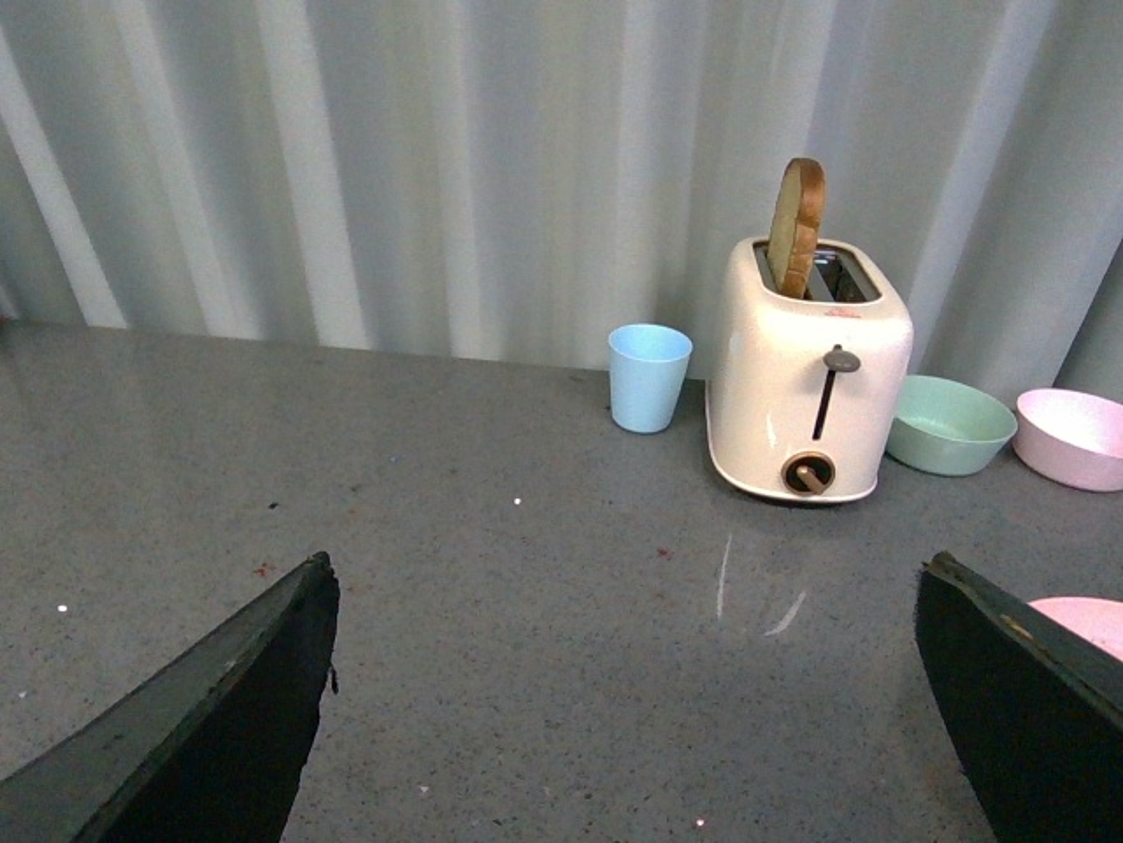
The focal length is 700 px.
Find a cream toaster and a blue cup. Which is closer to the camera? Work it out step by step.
Cream toaster: at (811, 378), depth ≈ 49.7 cm
Blue cup: at (648, 376), depth ≈ 61.8 cm
Comparison: 49.7 < 61.8
Closer: cream toaster
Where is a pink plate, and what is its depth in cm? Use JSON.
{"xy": [1085, 619], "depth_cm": 43.7}
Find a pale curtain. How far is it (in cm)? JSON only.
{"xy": [439, 158], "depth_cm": 66.6}
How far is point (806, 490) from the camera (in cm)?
53.9
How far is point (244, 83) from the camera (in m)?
0.67
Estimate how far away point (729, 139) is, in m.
0.65
